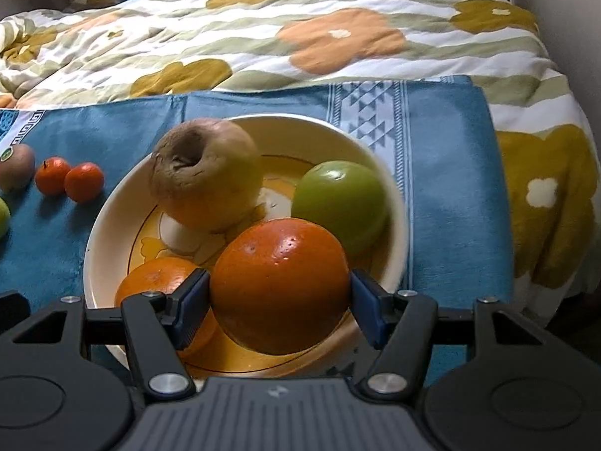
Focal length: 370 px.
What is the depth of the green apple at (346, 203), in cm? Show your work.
True size: about 5.3 cm
Opposite edges: (305, 174), (382, 228)
Size in the image = sqrt((382 - 305)^2 + (228 - 174)^2) = 94 px
Distance from the camera = focal length * true size / size in the image = 370 * 5.3 / 94 = 20.9 cm
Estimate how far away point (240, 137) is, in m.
0.222
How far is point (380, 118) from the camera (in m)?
0.301
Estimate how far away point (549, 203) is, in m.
0.401
